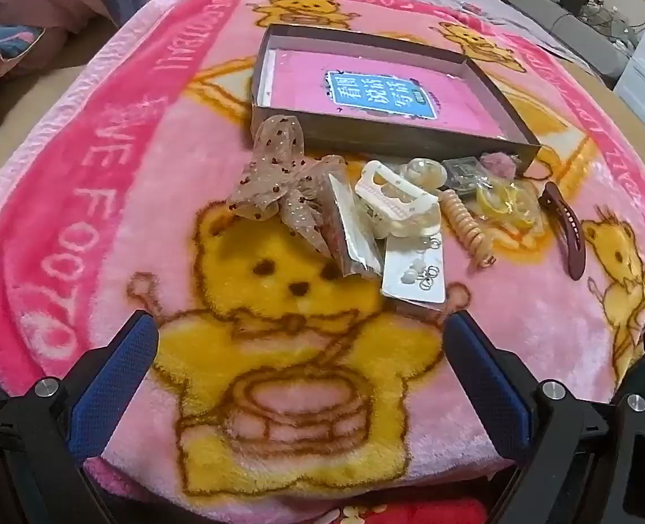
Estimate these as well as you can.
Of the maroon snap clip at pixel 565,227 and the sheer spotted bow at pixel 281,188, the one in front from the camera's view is the sheer spotted bow.
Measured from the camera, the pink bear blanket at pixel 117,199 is 0.236 m away.
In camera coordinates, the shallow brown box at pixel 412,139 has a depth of 0.293 m.
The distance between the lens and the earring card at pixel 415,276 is 0.216 m.
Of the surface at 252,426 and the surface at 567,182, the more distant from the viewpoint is the surface at 567,182.
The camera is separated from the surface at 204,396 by 0.181 m.
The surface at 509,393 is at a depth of 0.074 m.
